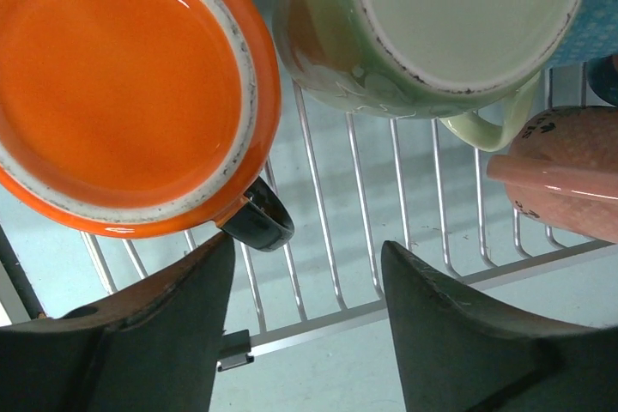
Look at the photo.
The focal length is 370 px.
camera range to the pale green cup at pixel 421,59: 10.0 centimetres
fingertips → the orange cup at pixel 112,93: 8.7 centimetres
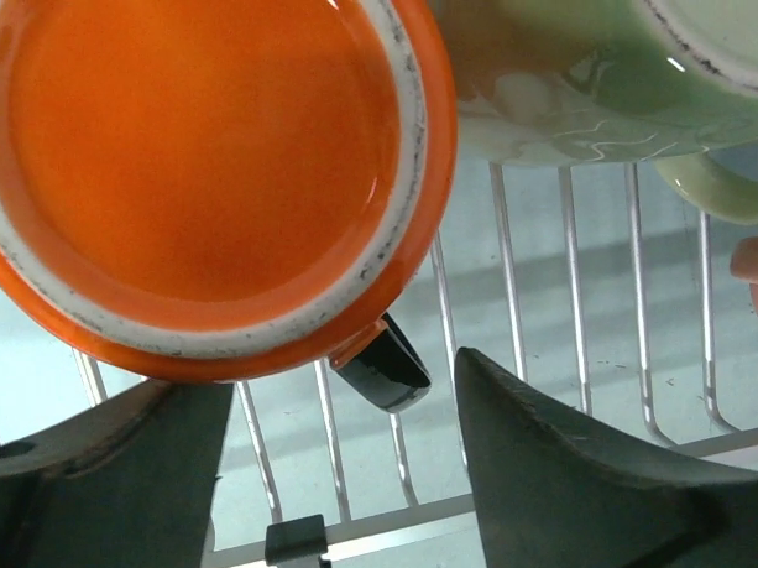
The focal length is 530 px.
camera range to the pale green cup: 8.8 centimetres
